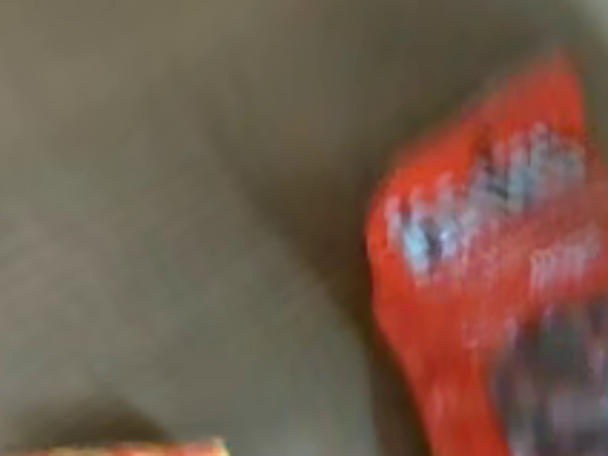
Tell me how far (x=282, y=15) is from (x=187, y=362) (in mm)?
119

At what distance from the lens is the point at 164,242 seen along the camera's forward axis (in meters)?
0.273

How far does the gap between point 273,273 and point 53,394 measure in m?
0.075

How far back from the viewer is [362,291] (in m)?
0.300

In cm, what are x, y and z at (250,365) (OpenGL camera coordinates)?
(-1.6, -4.0, -27.7)

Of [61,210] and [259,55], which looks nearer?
[61,210]

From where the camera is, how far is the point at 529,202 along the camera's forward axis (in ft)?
0.972

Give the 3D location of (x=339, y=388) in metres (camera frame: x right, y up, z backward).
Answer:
(0.011, -0.048, -0.289)

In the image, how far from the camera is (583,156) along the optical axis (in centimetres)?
30.9

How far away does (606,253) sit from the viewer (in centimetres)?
30.0

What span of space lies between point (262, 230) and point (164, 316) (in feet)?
0.136

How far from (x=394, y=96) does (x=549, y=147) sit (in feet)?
0.180

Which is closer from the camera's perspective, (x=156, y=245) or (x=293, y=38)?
(x=156, y=245)

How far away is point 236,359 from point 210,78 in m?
0.087

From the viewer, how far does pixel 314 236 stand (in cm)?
29.6

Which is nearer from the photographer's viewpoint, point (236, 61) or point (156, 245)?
point (156, 245)

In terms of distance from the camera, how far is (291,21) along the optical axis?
30.9cm

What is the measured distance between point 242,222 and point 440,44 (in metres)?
0.107

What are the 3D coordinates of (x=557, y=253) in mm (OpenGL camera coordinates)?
(78, -7, -294)

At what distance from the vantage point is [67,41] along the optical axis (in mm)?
271

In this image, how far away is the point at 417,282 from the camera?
11.19 inches
